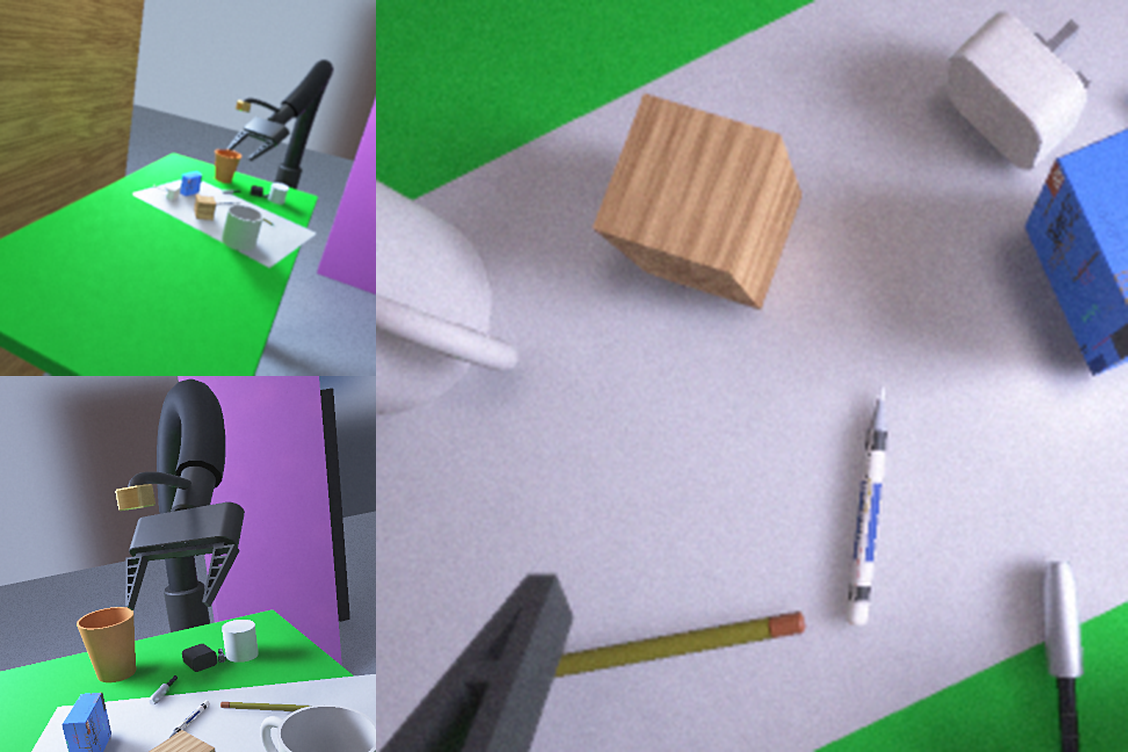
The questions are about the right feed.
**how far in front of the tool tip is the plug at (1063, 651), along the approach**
2.4 in

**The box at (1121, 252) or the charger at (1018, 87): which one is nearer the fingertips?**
the box

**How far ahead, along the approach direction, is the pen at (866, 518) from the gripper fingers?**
3.9 in

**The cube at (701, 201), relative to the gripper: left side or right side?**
left

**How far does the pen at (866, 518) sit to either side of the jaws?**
left 0.1 in

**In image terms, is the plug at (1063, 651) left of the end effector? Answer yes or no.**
no

